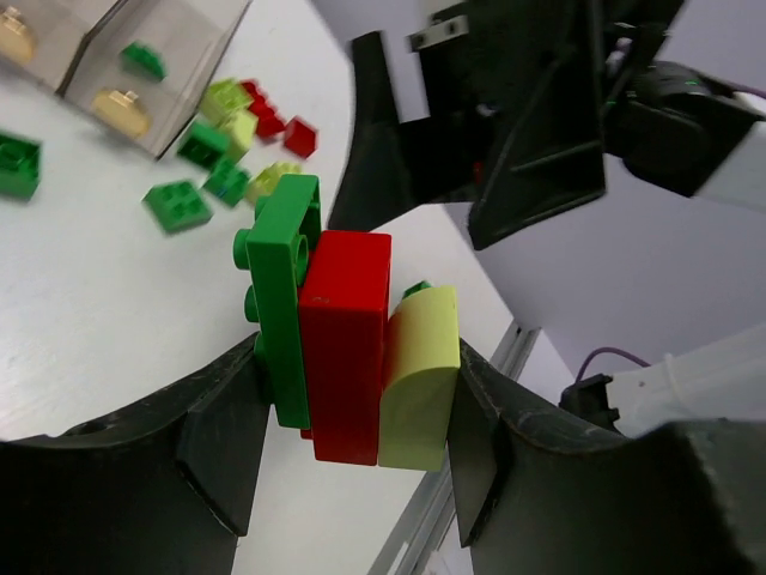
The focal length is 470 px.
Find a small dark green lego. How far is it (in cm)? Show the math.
Pixel: (176, 204)
Edge pixels: (163, 185), (191, 226)
Span in the image = sqrt((191 - 163)^2 + (226 - 185)^2) = 50 px
Actual span: about 3.7 cm
Depth = focal length * actual span / span in the image = 470 * 3.7 / 50 = 34.8 cm
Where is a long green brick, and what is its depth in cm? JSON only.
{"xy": [272, 250], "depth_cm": 9.6}
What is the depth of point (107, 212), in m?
0.336
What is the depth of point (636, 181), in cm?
66.0
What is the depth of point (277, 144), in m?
0.511
